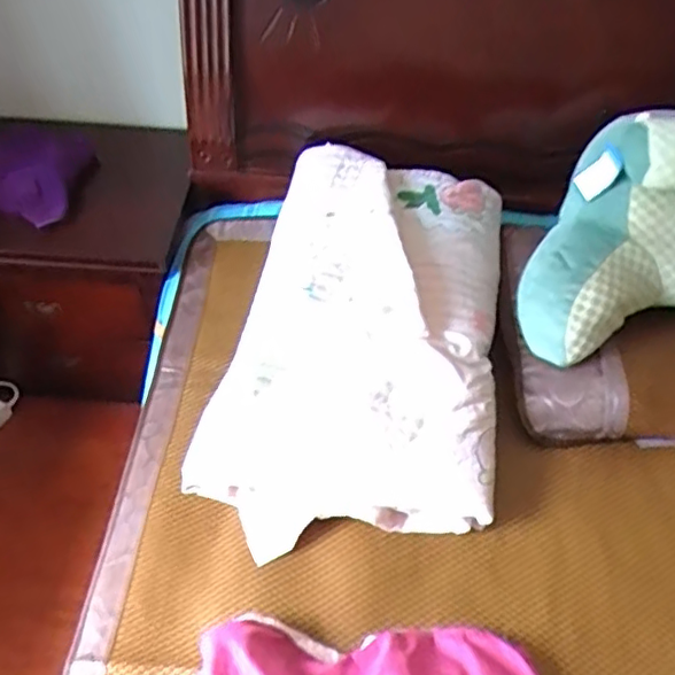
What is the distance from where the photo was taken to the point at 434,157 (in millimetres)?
1294

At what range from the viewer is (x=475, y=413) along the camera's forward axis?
0.922m

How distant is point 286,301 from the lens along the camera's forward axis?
1005mm

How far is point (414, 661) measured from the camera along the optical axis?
75.1 cm

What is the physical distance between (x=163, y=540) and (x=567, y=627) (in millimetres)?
520

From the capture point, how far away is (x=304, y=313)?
997 millimetres

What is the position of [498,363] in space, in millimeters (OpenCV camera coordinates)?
(241, 39, 1023)

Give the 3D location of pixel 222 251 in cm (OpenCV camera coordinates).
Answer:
(-20.6, -15.3, 122.6)

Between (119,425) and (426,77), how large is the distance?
0.936 m

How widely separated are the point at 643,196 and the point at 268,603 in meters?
0.775

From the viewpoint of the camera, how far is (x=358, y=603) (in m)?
0.859

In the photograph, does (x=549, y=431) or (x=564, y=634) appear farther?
(x=549, y=431)

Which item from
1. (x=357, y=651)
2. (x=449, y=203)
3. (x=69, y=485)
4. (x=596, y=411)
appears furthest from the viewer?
(x=69, y=485)

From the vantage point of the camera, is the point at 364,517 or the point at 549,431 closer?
the point at 364,517

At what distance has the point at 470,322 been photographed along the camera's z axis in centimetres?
98.6

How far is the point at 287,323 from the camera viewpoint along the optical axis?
3.244 feet

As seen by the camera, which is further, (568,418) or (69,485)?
(69,485)

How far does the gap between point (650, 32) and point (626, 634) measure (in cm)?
99.3

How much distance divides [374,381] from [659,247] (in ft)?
1.519

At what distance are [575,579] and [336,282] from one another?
51.8 cm

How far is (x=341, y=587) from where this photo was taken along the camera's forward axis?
0.866 meters

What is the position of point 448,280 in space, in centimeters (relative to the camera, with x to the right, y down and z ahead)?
(16.3, -8.4, 101.0)

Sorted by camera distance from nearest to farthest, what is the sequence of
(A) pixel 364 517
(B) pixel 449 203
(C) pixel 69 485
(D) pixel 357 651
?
1. (D) pixel 357 651
2. (A) pixel 364 517
3. (B) pixel 449 203
4. (C) pixel 69 485
